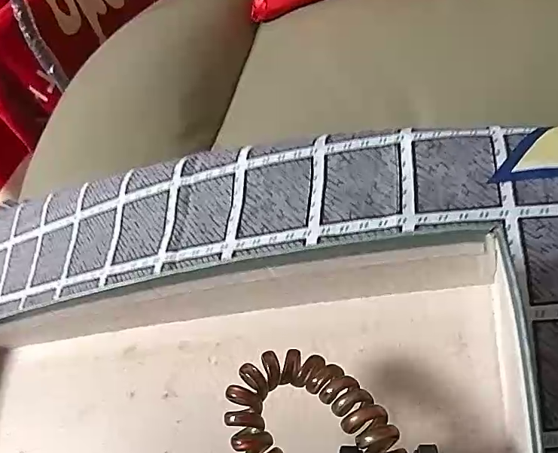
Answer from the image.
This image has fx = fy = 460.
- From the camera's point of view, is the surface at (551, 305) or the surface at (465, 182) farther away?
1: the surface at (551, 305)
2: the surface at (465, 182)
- 2: the surface at (465, 182)
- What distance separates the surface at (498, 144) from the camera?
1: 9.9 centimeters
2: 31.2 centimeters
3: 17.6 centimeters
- 3: 17.6 centimeters
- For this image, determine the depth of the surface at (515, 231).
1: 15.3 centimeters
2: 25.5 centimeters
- 1: 15.3 centimeters
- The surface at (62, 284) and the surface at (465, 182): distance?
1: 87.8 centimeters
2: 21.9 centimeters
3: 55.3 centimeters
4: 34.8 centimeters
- 2: 21.9 centimeters
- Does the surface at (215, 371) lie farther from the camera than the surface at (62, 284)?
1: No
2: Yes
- 1: No
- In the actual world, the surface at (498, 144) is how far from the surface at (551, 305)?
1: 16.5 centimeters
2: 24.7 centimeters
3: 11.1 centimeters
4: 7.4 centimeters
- 4: 7.4 centimeters
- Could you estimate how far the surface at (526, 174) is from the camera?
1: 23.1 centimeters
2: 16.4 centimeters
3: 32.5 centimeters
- 2: 16.4 centimeters
